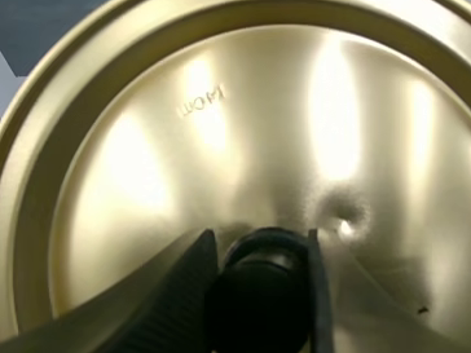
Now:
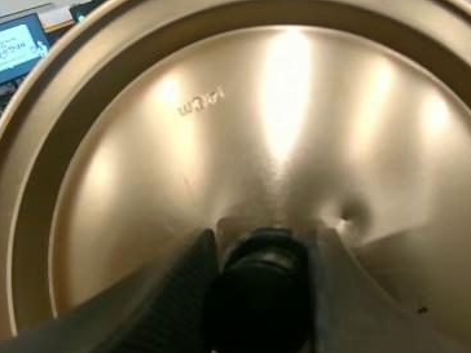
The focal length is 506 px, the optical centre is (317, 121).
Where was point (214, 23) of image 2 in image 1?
moved
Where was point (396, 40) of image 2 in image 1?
moved
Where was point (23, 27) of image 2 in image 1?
out of view
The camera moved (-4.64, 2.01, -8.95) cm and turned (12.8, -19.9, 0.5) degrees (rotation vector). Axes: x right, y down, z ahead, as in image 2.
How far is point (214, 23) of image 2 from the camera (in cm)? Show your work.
In image 1: it moved, so can't triangulate
Depth by eye ≈ 15.0 cm
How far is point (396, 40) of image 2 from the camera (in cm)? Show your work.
In image 1: it moved, so can't triangulate
Depth by eye ≈ 14.6 cm
